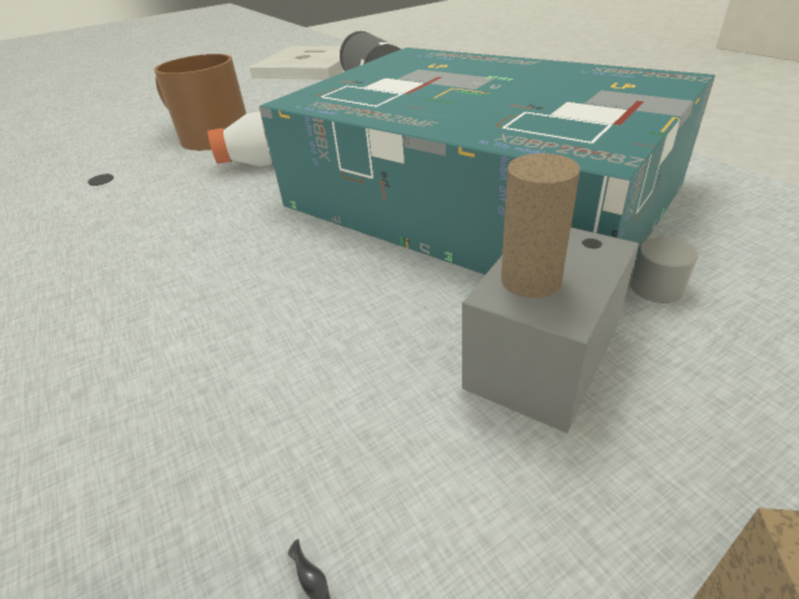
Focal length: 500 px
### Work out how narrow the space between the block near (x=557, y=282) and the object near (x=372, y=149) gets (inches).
0.3

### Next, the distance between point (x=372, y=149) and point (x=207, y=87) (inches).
10.5

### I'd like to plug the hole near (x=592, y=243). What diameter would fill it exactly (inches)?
0.4

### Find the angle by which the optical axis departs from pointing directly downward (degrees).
51

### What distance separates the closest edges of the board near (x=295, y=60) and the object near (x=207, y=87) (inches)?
7.1

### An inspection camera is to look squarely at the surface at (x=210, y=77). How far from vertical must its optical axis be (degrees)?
90

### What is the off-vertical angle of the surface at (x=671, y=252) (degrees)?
90

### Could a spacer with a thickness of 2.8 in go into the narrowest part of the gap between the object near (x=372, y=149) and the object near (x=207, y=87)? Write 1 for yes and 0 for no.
1

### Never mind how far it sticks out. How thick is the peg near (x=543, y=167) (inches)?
1.0

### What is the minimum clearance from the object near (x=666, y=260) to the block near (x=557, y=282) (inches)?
1.3

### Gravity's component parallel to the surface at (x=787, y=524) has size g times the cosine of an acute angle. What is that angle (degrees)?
90

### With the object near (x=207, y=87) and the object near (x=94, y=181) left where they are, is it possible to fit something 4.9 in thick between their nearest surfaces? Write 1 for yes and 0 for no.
0

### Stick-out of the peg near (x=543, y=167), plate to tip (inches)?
2.0

